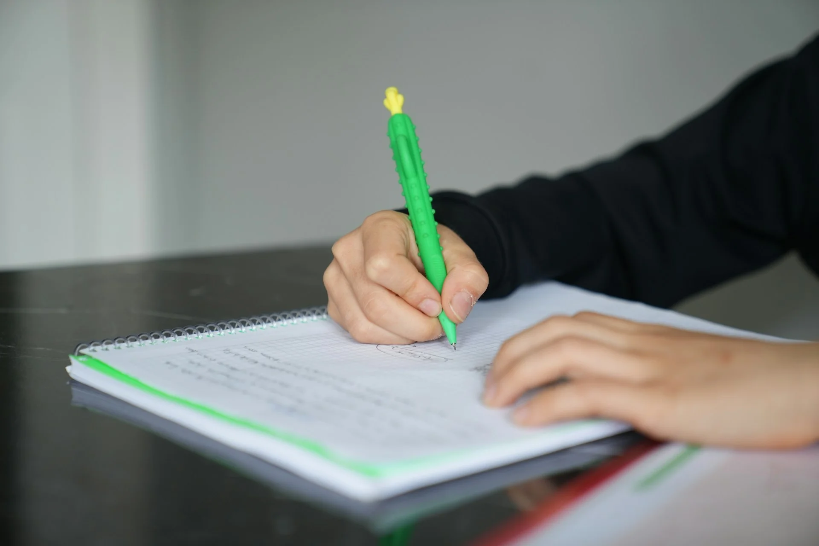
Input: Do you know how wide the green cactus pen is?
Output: 0.5 in
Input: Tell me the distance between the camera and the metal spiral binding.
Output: 24.3 in
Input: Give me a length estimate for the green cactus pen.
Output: 5.5 in
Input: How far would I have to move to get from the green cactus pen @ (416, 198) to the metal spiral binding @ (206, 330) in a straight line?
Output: 5.0 in
